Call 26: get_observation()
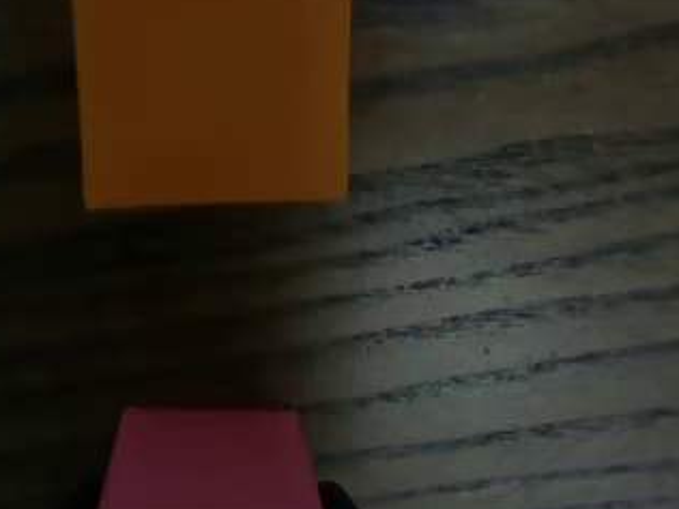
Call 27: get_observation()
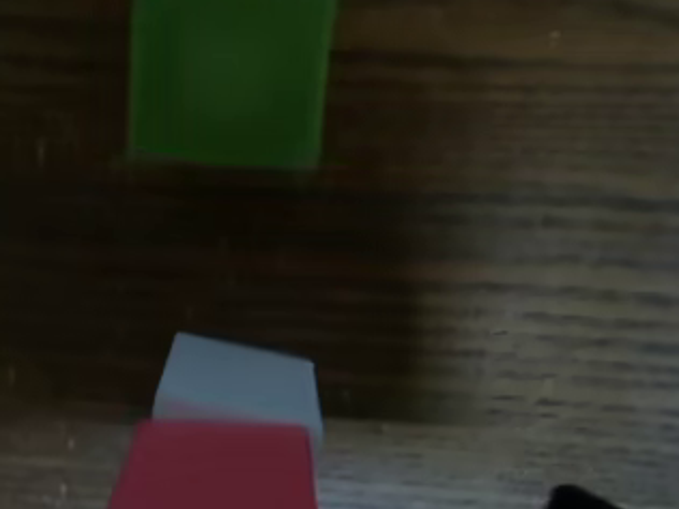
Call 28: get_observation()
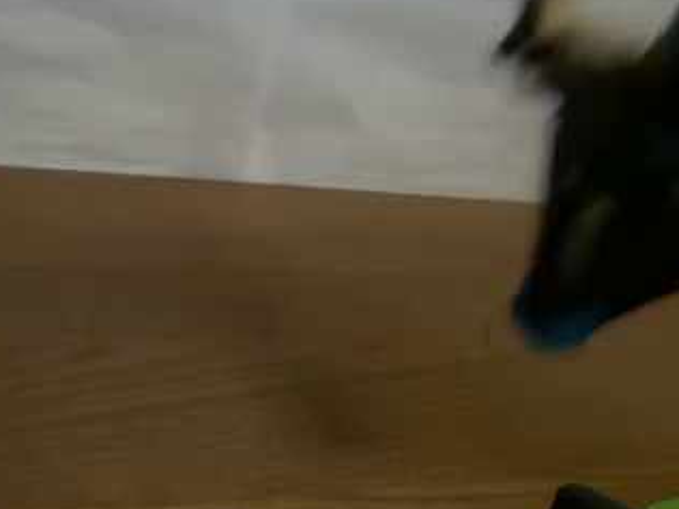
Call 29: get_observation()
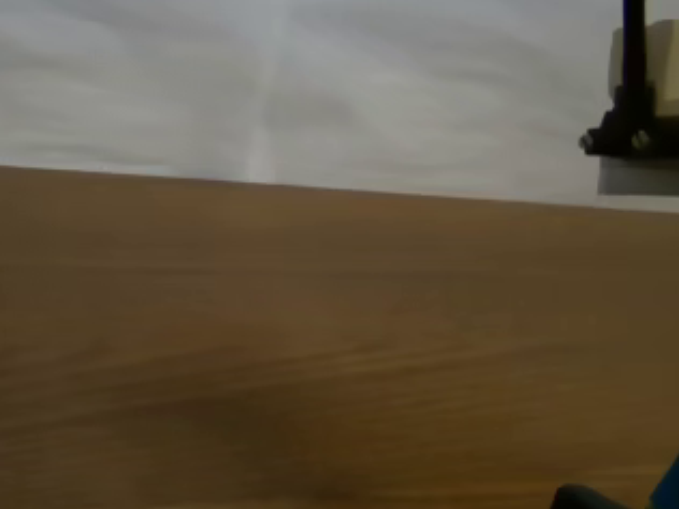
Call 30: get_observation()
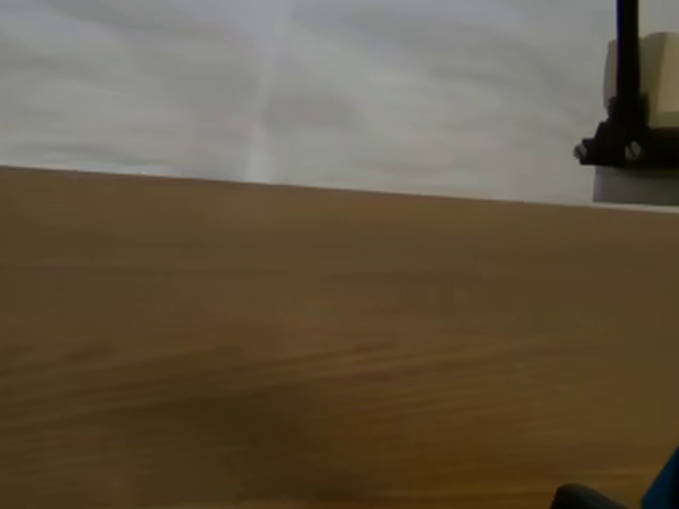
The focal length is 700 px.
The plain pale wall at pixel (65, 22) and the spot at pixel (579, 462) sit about 48 centimeters from each other.
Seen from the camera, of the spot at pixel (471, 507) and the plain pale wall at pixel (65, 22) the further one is the plain pale wall at pixel (65, 22).
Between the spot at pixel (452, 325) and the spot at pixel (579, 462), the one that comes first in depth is the spot at pixel (579, 462).
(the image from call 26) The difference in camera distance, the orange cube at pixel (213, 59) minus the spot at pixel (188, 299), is -3 centimeters.
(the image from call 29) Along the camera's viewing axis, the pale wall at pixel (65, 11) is 53 centimeters out.
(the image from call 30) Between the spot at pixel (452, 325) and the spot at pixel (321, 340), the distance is 12 centimeters.
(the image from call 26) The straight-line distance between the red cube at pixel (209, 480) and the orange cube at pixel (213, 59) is 5 centimeters.
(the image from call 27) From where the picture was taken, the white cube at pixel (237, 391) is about 11 centimeters away.
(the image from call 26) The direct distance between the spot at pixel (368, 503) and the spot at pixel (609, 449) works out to 4 centimeters.
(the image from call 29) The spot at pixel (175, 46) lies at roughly 58 centimeters from the camera.
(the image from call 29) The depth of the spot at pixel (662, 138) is 24 centimeters.
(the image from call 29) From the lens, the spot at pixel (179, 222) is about 57 centimeters away.
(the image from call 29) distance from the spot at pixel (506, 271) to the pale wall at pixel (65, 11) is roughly 43 centimeters
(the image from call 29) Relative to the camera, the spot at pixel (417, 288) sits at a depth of 58 centimeters.
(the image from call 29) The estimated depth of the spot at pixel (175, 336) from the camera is 43 centimeters.
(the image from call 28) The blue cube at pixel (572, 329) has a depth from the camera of 31 centimeters.
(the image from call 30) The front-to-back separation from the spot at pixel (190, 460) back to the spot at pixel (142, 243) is 18 centimeters.
